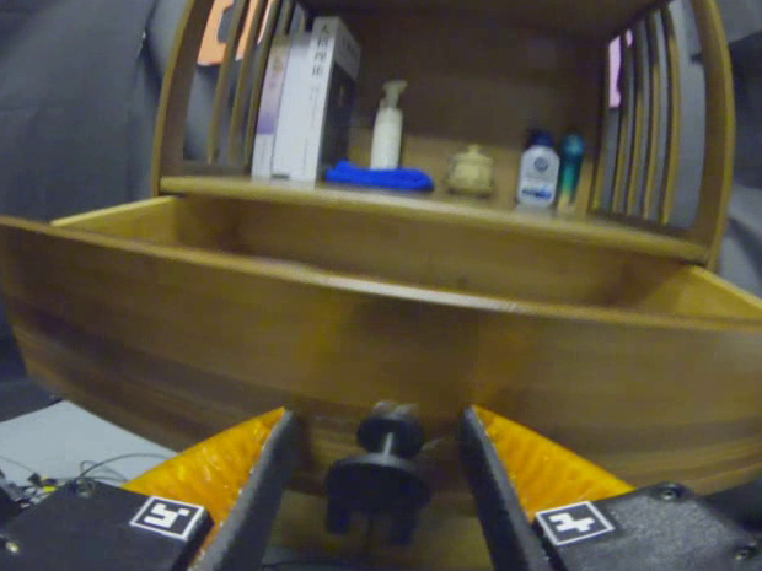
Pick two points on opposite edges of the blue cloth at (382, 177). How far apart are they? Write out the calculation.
Actual size ≈ 14.4 cm
Endpoints: (327, 171), (432, 183)
Size in pixels = sqrt((432 - 327)^2 + (183 - 171)^2) = 106 px
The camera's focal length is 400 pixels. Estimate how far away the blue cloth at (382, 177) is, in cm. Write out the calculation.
Depth = focal length * actual size / size in pixels = 400 * 14.4 / 106 = 54.3 cm
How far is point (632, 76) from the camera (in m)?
0.432
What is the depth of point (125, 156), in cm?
99.7
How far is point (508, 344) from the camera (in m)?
0.130
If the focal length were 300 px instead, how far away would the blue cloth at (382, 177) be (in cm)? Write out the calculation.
Depth = focal length * actual size / size in pixels = 300 * 14.4 / 106 = 40.8 cm
